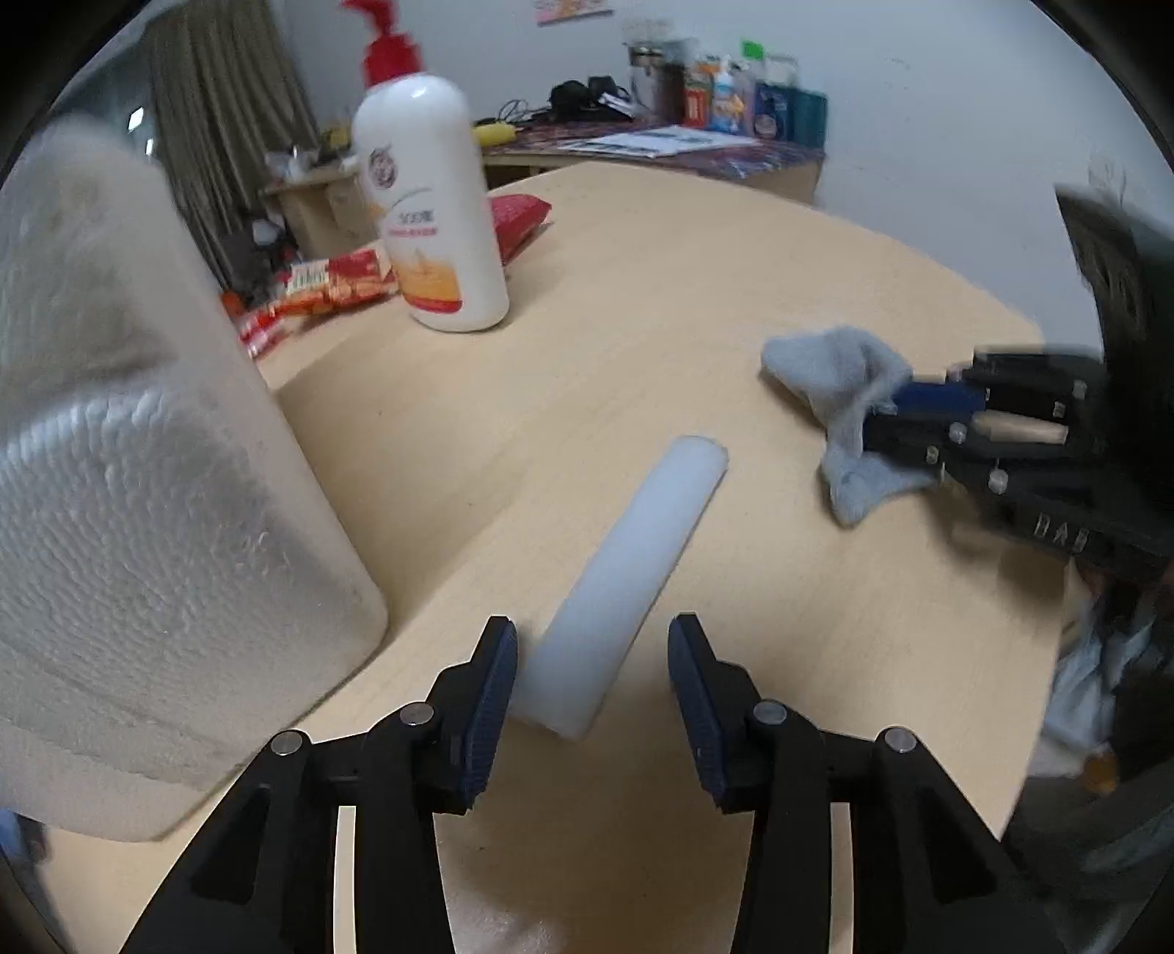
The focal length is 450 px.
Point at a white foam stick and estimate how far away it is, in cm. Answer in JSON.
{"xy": [572, 667], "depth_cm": 12.7}
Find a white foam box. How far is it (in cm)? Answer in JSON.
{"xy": [226, 531], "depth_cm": 6.6}
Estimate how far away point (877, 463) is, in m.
0.157
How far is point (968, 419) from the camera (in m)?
0.124
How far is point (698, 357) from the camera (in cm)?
20.9
